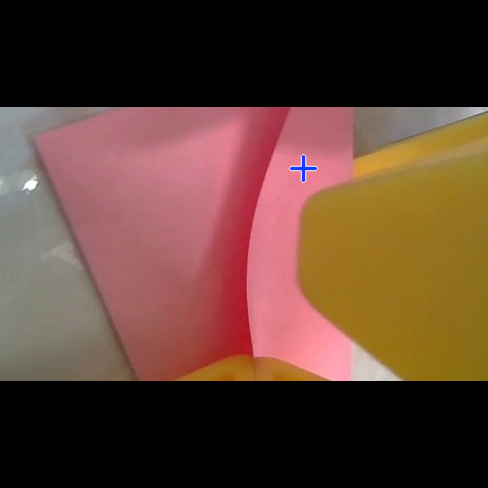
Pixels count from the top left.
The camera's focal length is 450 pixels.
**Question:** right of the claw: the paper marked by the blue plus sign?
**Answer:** Yes

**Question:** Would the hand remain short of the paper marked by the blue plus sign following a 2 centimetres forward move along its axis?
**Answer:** Yes

